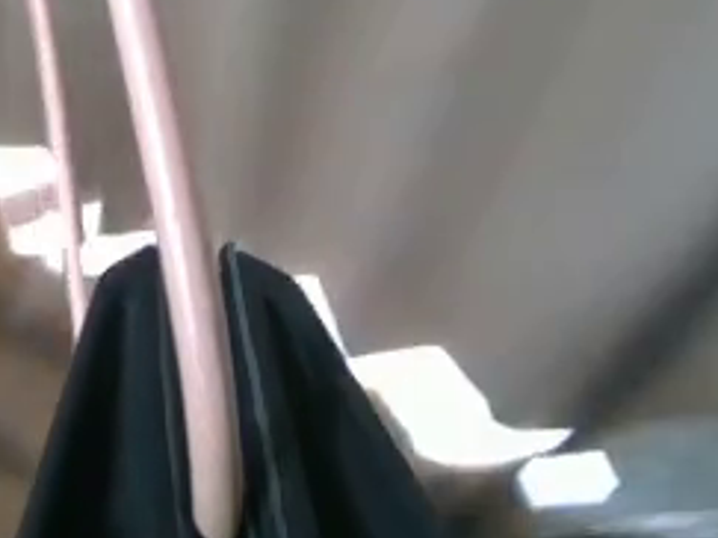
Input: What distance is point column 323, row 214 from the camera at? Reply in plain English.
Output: Somewhere near 1.135 m.
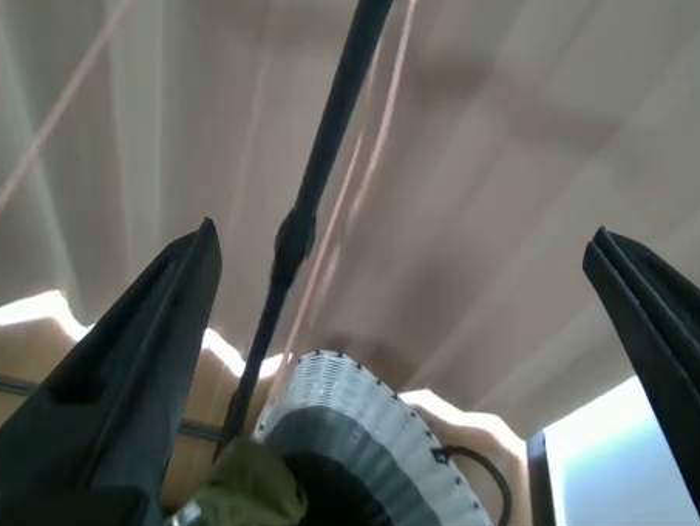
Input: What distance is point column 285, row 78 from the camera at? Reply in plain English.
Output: Somewhere near 0.663 m.
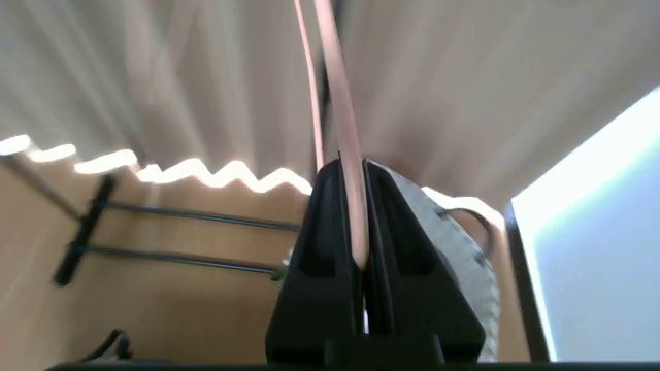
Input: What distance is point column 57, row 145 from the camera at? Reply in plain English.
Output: Somewhere near 1.126 m.
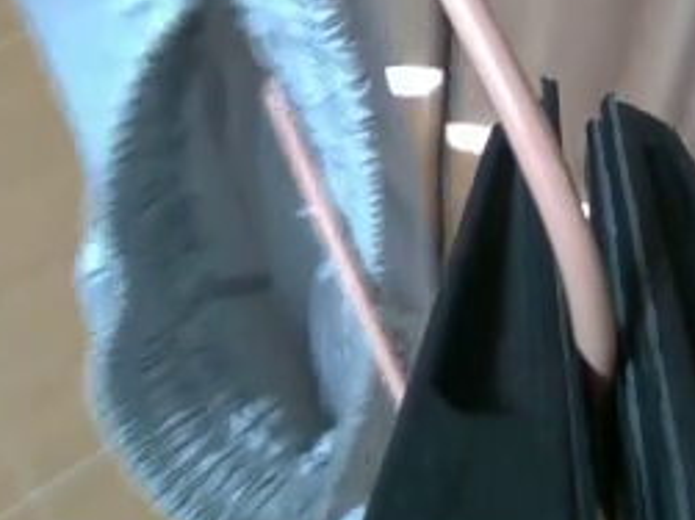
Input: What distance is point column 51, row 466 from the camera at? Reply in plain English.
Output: Somewhere near 1.194 m.
